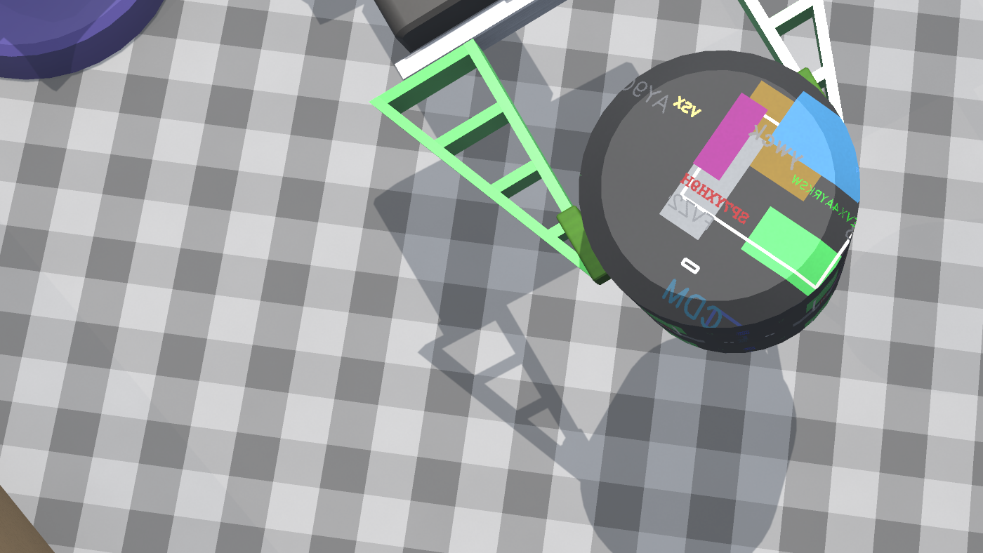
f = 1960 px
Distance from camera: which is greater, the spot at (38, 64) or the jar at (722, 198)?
the spot at (38, 64)
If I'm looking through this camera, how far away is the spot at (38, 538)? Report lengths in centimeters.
approx. 82.8 cm
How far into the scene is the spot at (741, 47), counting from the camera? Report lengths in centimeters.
approx. 91.5 cm
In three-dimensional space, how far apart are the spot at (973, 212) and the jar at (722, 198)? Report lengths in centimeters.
approx. 45.7 cm
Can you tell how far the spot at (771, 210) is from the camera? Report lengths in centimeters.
approx. 46.3 cm
